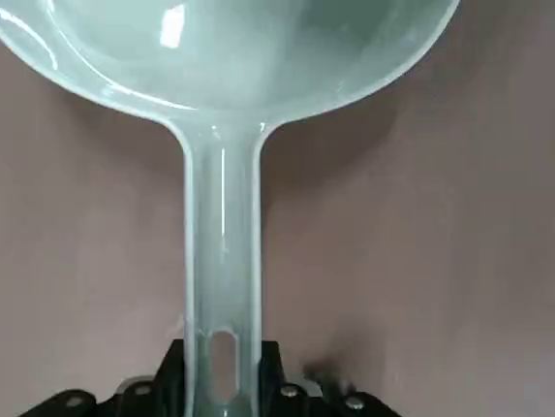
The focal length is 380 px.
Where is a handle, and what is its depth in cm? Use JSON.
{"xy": [222, 154], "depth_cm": 15.9}
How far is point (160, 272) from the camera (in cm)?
22.7
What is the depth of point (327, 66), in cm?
19.2
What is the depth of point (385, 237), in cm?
23.3
